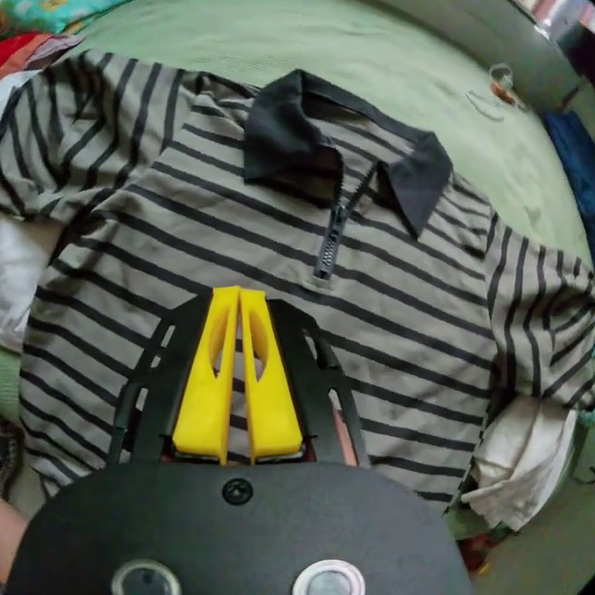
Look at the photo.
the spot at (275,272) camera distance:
28.1 cm
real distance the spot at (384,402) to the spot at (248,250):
24.3 cm
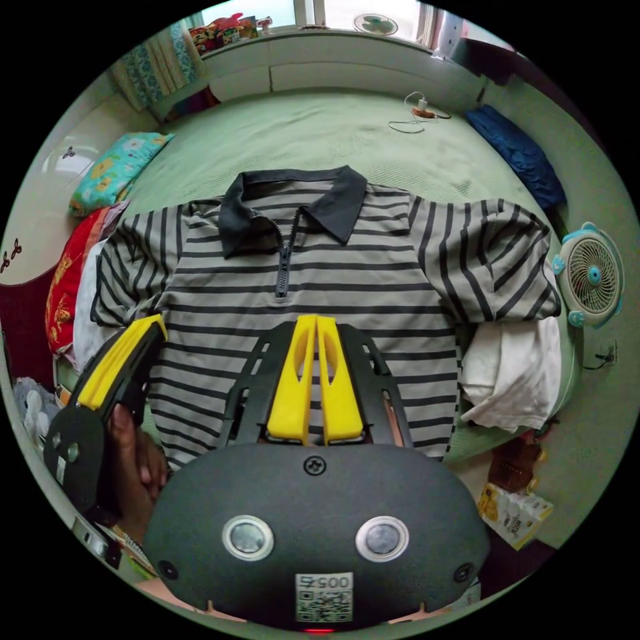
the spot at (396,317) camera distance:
29.4 cm
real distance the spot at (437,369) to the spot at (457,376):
4.5 cm
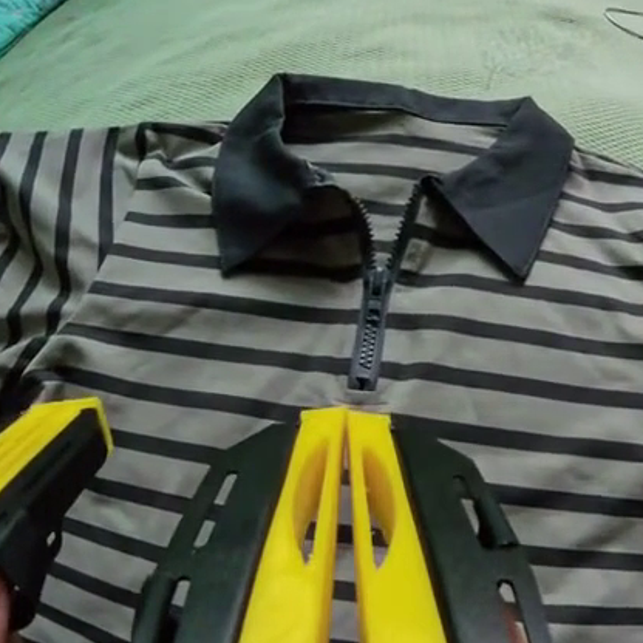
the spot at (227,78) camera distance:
49.1 cm
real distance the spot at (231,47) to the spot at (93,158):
25.5 cm
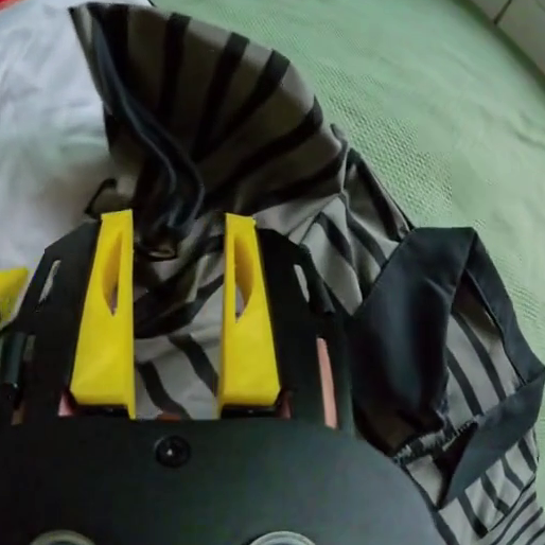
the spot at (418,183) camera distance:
33.7 cm
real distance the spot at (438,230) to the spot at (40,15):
48.2 cm
